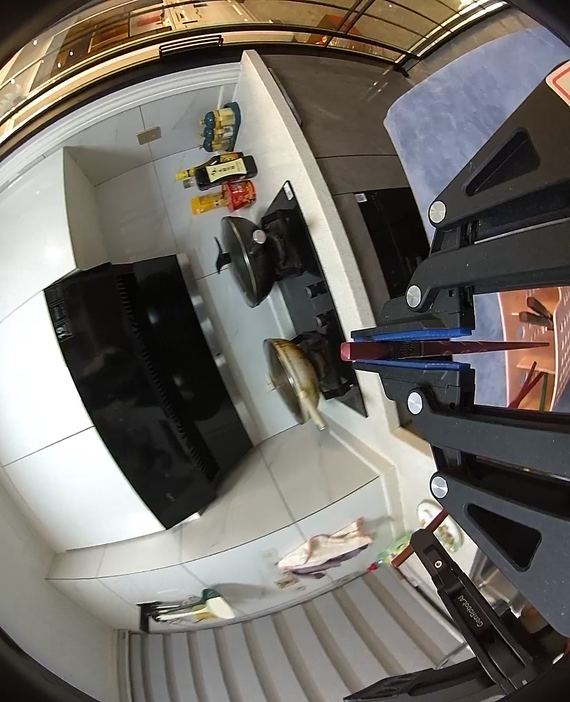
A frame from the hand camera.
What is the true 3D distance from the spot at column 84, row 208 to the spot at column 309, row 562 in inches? 57.8 in.
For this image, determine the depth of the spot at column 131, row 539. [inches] 27.8 in.
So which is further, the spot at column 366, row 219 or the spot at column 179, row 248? The spot at column 179, row 248.
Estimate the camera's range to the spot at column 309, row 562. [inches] 25.8 in.
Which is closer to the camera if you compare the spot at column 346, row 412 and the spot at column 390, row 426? The spot at column 390, row 426.
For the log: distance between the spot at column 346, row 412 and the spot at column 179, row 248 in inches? 37.2 in.
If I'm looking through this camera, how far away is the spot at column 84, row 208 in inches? 27.4 in.
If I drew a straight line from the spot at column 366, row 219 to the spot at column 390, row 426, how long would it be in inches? 22.6 in.
